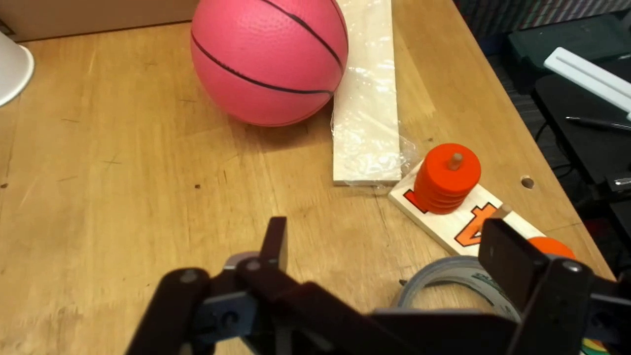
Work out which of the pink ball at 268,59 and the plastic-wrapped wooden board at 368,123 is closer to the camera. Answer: The pink ball, by the look of it.
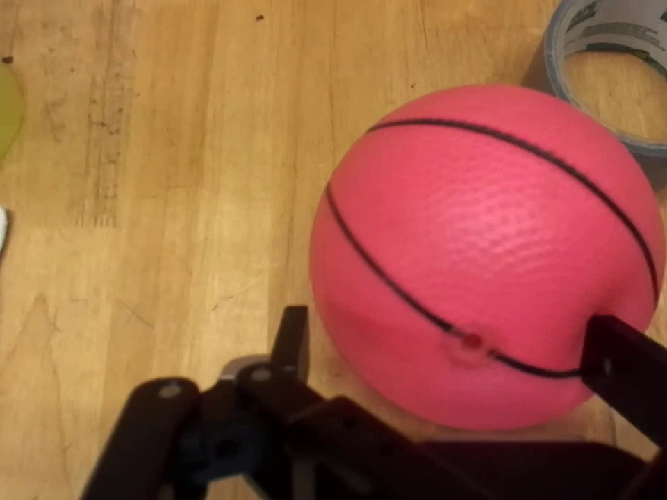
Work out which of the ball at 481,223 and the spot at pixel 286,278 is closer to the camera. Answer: The ball at 481,223, by the look of it.
